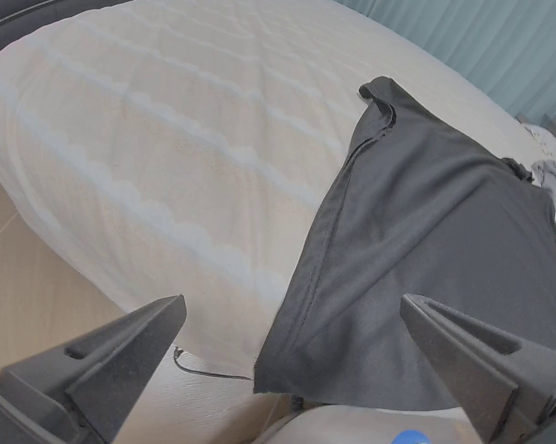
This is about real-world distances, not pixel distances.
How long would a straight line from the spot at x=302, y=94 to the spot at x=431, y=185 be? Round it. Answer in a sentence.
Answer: The vector from the spot at x=302, y=94 to the spot at x=431, y=185 has a length of 7 inches.
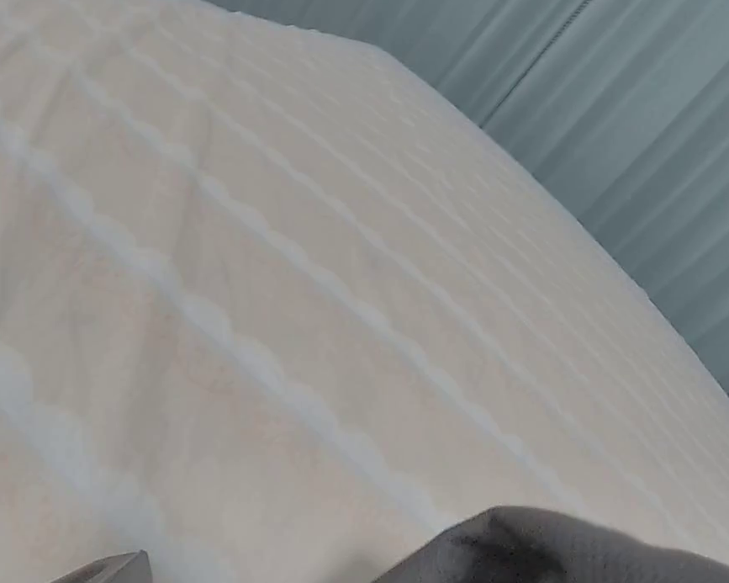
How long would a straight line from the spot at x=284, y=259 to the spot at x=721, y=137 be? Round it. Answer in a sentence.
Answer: The vector from the spot at x=284, y=259 to the spot at x=721, y=137 has a length of 55 inches.
